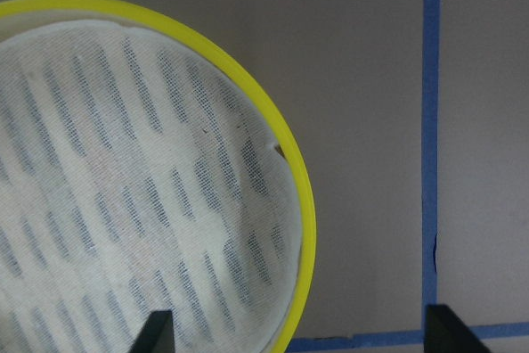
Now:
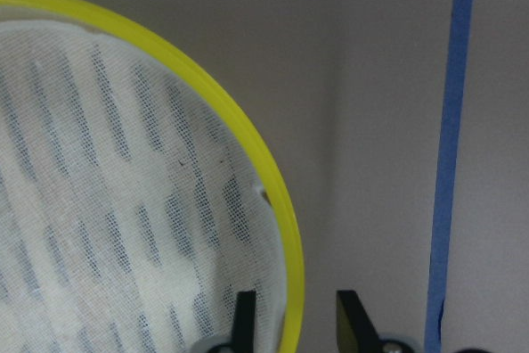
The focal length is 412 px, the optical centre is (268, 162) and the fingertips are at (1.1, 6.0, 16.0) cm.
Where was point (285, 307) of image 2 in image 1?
[301, 242]
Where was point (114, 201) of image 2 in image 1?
[152, 167]
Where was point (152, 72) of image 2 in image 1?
[176, 56]
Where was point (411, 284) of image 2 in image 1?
[407, 224]
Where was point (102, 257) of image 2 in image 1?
[145, 215]
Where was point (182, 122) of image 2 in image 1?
[203, 96]
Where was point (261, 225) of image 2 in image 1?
[275, 178]
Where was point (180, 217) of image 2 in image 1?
[207, 176]
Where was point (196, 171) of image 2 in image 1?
[218, 137]
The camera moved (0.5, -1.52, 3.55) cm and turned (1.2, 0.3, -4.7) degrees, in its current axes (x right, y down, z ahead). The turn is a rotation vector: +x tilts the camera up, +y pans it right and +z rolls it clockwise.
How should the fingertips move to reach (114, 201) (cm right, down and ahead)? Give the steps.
Same point in image 1: (152, 167)
Lens distortion: small
With the camera's turn undone = (152, 167) rotated by (-1.2, -0.3, 4.7) degrees = (149, 166)
Parallax in x = 149 - 114 = 35 px
Pixels from centre = 149 - 268 = -119 px
Depth = (focal length × move right - pixels from centre × move ahead) / parallax = (412 × 0.5 - (-119) × 3.55) / 35 = (206 - (-422.45)) / 35 = 628.45 / 35 = 18.0 cm
Right of the camera = (x - centre x) × depth / focal length = (114 - 268) × 18.0 / 412 = -6.7 cm
Down from the camera = (y - centre y) × depth / focal length = (201 - 162) × 18.0 / 412 = 1.7 cm
Offset = (right, down, depth) - fingertips = (-6.7, 1.7, 18.0) - (1.1, 6.0, 16.0) = (-7.8, -4.3, 2.0) cm
Between the fingers? no
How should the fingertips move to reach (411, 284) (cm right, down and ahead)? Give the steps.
Same point in image 1: (407, 224)
Lens distortion: small
With the camera's turn undone = (407, 224) rotated by (-1.2, -0.3, 4.7) degrees = (399, 244)
Parallax in y = 244 - 284 = -40 px
Pixels from centre = 244 - 162 = 82 px
Depth = (focal length × move down - pixels from centre × move ahead) / parallax = (412 × (-1.52) - 82 × 3.55) / (-40) = (-626.24 - 291.1) / (-40) = -917.34 / (-40) = 22.9 cm
Right of the camera = (x - centre x) × depth / focal length = (411 - 268) × 22.9 / 412 = 7.9 cm
Down from the camera = (y - centre y) × depth / focal length = (284 - 162) × 22.9 / 412 = 6.8 cm
Offset = (right, down, depth) - fingertips = (7.9, 6.8, 22.9) - (1.1, 6.0, 16.0) = (6.8, 0.8, 6.9) cm
Between the fingers? no
